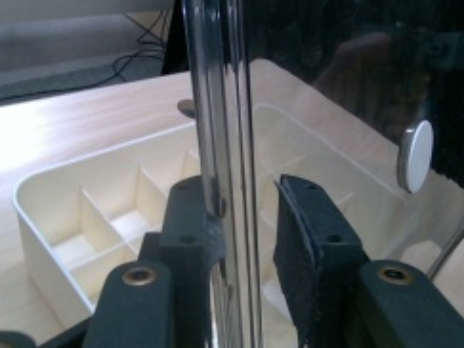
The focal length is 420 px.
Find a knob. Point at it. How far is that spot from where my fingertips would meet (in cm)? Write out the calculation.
Where the fingertips would meet: at (239, 211), depth ≈ 11.4 cm
Knob: at (417, 155), depth ≈ 23.9 cm
Forward = object depth − fingertip depth = 23.9 − 11.4 = 12.5 cm
Right of the fingertips ≈ 11.4 cm
Down from the fingertips ≈ -2.4 cm
Straight-line distance = √(forward² + right² + down²) = √(12.5² + 11.4² + (-2.4)²) = 17.1 cm
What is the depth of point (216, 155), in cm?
8.3
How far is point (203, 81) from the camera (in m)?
0.08
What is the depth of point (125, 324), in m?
0.06
